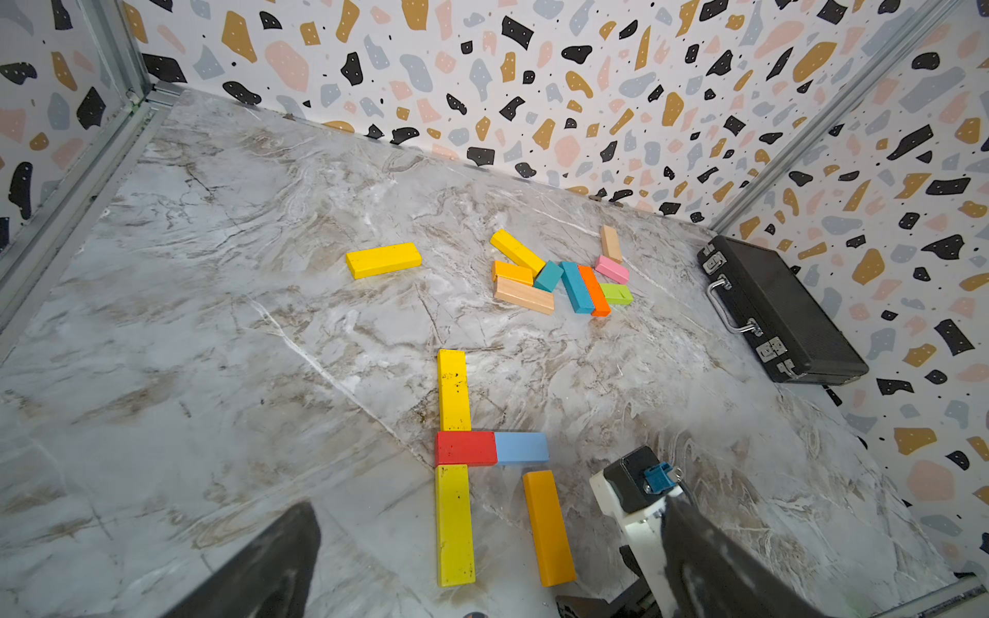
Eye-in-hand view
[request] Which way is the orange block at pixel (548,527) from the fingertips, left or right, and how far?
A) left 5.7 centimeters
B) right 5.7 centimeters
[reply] B) right 5.7 centimeters
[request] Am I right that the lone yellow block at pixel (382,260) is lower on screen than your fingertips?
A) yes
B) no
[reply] B) no
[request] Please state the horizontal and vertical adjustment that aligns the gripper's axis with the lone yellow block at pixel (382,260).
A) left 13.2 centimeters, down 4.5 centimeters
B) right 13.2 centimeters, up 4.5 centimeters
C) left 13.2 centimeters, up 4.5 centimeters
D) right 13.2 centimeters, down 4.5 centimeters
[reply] A) left 13.2 centimeters, down 4.5 centimeters
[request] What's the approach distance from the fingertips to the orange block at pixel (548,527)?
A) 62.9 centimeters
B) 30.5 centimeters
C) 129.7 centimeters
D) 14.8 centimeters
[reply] D) 14.8 centimeters
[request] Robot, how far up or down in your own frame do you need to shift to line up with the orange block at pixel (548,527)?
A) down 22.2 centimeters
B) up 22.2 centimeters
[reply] A) down 22.2 centimeters
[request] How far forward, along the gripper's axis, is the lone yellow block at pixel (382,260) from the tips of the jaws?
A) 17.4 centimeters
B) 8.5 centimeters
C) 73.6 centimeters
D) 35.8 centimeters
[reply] D) 35.8 centimeters
